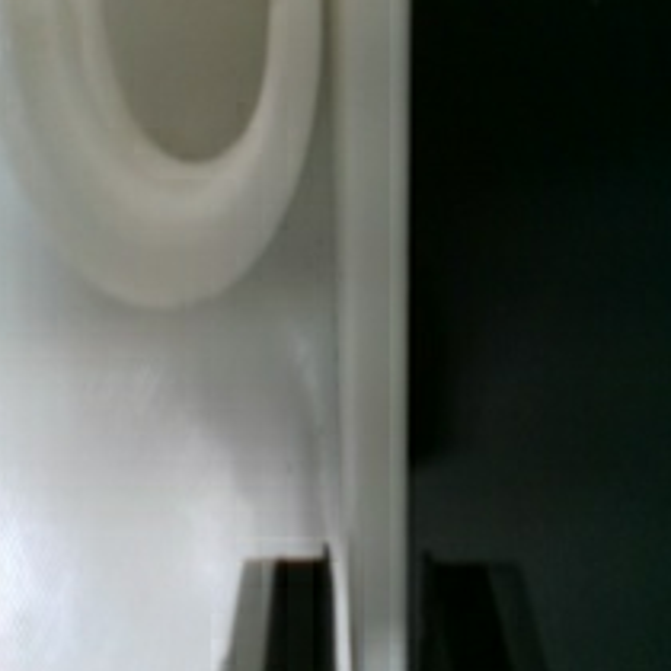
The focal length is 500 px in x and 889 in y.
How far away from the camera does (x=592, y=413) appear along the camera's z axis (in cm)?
9.6

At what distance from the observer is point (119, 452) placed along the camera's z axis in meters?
0.088

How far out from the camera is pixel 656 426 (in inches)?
3.88

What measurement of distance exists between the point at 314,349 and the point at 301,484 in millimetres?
15

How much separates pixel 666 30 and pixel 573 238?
24mm

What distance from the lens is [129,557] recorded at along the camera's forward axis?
92mm

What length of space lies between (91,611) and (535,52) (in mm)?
95

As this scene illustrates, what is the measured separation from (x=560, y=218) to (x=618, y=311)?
0.016m

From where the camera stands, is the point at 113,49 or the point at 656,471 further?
the point at 656,471

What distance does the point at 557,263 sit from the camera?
0.293 ft

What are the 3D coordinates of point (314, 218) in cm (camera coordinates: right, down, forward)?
(-0.3, -1.1, 8.4)

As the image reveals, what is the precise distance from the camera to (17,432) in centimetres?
8.6

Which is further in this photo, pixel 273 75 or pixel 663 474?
pixel 663 474

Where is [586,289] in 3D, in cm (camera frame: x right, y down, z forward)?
(4.5, -0.5, 9.1)

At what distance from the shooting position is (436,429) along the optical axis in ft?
0.308

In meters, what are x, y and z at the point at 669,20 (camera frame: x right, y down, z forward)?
(0.056, -0.030, 0.083)

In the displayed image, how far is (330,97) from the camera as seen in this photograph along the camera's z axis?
80 millimetres

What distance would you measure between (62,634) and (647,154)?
0.378 feet

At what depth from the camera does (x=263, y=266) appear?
0.084 m

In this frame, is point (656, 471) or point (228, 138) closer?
point (228, 138)

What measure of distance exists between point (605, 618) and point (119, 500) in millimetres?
98
